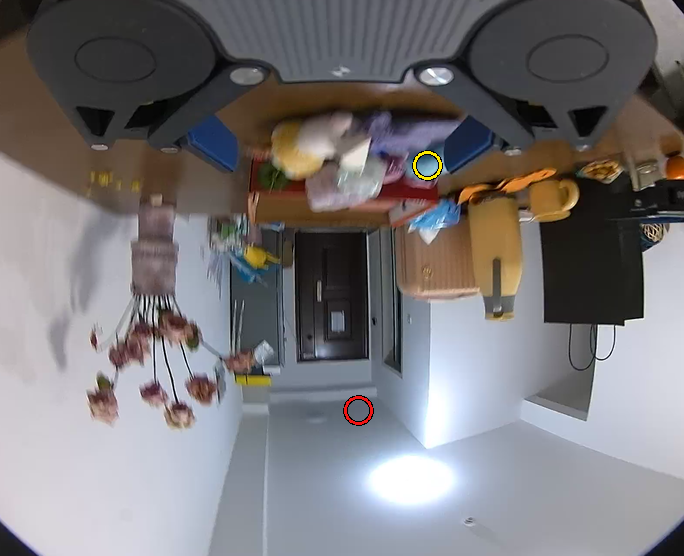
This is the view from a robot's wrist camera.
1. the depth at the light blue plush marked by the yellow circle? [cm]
38.8
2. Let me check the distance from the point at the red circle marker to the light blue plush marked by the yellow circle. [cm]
450.5
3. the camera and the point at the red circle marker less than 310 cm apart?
No.
